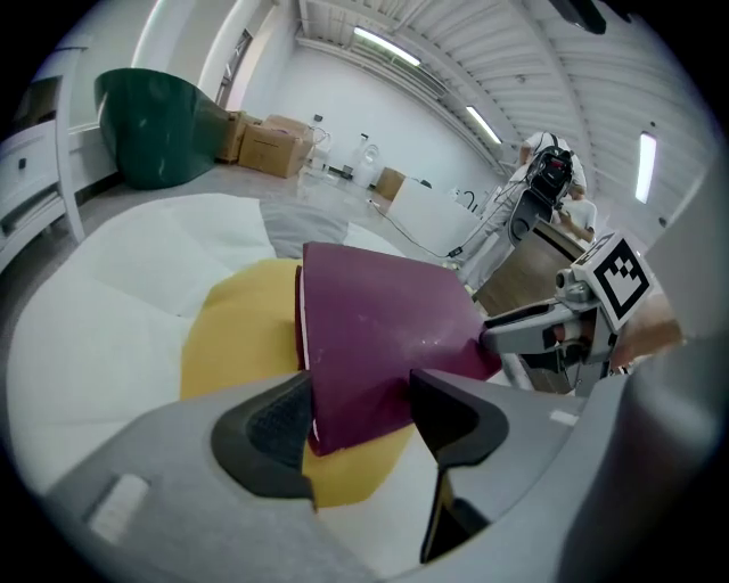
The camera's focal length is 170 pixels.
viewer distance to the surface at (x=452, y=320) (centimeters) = 13.3
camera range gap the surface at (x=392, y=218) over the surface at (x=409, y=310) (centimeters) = 199.8
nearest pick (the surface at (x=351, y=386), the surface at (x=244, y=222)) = surface at (x=351, y=386)
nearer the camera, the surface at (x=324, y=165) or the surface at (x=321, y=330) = surface at (x=321, y=330)
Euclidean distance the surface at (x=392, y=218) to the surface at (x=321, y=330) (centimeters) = 228.5
